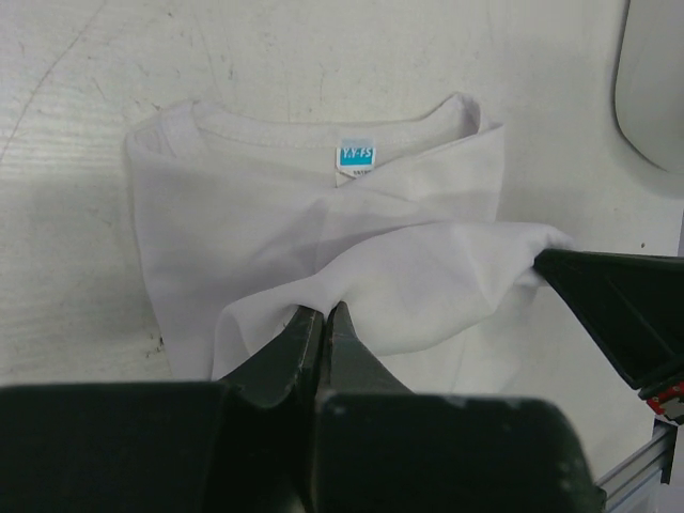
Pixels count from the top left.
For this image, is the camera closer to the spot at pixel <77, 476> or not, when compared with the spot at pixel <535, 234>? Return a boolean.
true
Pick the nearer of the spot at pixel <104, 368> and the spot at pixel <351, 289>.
spot at pixel <351, 289>
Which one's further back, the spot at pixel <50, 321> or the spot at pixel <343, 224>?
spot at pixel <343, 224>
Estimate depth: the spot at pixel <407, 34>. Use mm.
250
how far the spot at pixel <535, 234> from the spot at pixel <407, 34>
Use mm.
140
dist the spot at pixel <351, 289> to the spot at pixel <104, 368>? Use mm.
116
